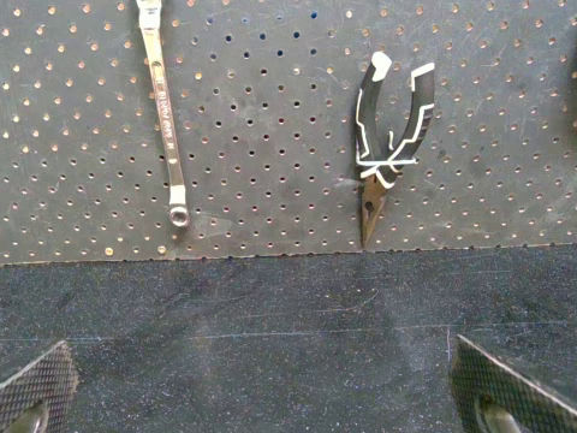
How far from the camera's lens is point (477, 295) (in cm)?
33.4

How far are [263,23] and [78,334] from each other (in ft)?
0.909

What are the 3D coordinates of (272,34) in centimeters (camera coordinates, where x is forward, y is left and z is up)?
(29.1, 1.3, 13.6)

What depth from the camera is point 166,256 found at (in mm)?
371

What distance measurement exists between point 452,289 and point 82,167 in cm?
33.4

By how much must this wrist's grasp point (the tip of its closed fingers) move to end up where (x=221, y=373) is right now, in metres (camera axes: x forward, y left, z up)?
(0.168, 0.037, -0.072)

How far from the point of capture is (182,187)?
0.331 metres

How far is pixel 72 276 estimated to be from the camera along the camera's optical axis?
0.350 metres

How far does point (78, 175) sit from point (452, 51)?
12.67 inches

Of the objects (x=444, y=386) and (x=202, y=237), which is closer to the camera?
(x=444, y=386)

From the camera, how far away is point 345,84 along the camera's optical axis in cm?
31.2

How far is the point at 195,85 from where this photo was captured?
30.3cm

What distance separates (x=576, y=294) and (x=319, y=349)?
220 millimetres

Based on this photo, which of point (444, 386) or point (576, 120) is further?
point (576, 120)

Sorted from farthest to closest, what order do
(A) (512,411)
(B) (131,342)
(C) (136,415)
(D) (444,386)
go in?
(B) (131,342) > (D) (444,386) > (C) (136,415) > (A) (512,411)

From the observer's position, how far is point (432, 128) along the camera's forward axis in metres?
0.334

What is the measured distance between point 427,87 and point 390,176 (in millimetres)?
71

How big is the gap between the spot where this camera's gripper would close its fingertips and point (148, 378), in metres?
0.199

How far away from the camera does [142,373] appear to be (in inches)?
10.32

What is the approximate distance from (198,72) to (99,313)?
21.2 cm

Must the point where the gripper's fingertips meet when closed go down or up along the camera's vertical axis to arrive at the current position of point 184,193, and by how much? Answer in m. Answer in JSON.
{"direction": "up", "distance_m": 0.056}

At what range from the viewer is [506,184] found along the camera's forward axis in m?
0.361

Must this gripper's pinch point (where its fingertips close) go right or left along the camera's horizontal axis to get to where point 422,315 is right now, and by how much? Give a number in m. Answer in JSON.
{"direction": "right", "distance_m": 0.113}

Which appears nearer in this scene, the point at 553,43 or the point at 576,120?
the point at 553,43

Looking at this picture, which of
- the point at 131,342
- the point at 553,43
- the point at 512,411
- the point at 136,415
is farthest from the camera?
the point at 553,43

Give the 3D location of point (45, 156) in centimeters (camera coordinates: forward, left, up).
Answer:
(31.7, 21.0, 5.1)

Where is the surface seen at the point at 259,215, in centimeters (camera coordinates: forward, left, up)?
(35.8, 2.8, 0.0)
